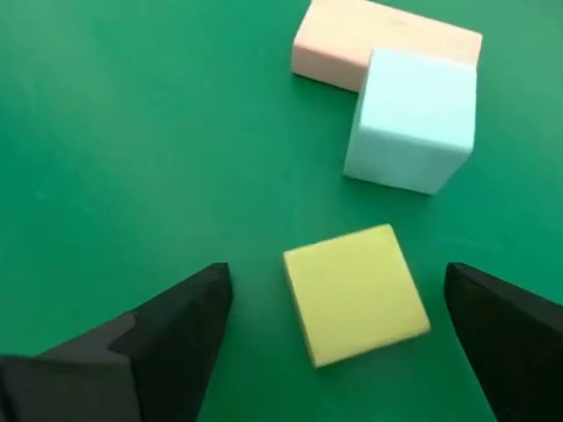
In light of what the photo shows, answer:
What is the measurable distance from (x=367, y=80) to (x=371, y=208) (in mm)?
36

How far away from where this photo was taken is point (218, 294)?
94 millimetres

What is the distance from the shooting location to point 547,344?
0.215ft

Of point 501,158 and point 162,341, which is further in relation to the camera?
point 501,158

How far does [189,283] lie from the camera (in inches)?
3.54

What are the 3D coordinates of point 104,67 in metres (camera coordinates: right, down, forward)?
(-0.057, -0.047, 0.126)

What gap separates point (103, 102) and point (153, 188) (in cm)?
3.4

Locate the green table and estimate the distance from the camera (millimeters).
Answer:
(61, 140), 116 millimeters

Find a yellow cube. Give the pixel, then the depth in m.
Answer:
(355, 294), 0.085 m

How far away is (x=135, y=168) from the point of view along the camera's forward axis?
11.3cm

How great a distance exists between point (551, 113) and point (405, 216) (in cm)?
6.6

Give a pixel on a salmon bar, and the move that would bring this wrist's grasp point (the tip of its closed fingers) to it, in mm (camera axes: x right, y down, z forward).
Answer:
(361, 42), offset (10, -71, 8)

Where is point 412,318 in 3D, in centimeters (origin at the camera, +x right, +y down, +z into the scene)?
(2.9, 2.4, 8.4)

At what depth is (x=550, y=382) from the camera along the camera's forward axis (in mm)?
65

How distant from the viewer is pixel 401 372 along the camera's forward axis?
9.6 centimetres

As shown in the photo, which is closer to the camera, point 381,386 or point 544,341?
point 544,341

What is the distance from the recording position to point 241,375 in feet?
0.312

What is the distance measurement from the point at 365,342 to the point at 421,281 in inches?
1.23

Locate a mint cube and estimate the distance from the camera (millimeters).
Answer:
(412, 117), 92 millimeters

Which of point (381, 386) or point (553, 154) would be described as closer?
point (381, 386)

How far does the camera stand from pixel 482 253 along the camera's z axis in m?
0.107
